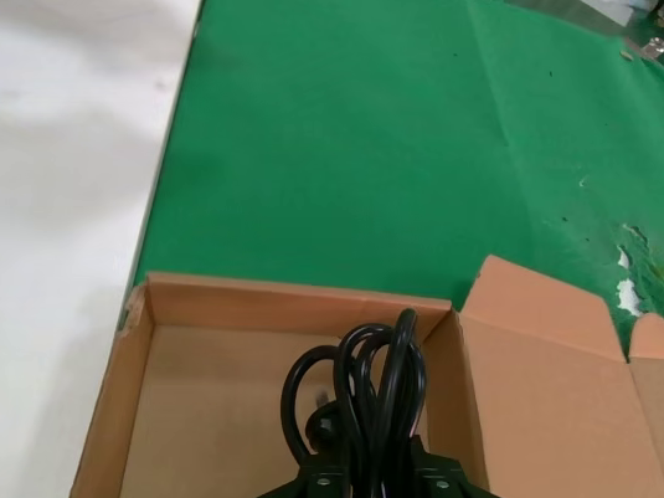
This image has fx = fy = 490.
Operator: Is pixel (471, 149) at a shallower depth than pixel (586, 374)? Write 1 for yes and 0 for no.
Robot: 0
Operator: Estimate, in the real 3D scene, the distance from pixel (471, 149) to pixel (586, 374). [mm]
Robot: 223
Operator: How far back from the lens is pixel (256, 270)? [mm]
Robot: 331
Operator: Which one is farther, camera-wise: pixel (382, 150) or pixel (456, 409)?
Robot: pixel (382, 150)
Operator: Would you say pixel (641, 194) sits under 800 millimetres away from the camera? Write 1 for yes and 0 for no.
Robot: 1
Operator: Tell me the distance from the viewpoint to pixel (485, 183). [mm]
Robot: 430
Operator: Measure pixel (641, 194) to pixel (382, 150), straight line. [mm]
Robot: 277
